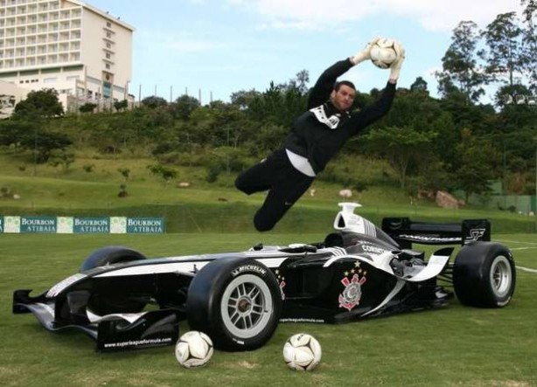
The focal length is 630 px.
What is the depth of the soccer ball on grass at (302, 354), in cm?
477.7
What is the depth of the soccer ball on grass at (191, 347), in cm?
485.2
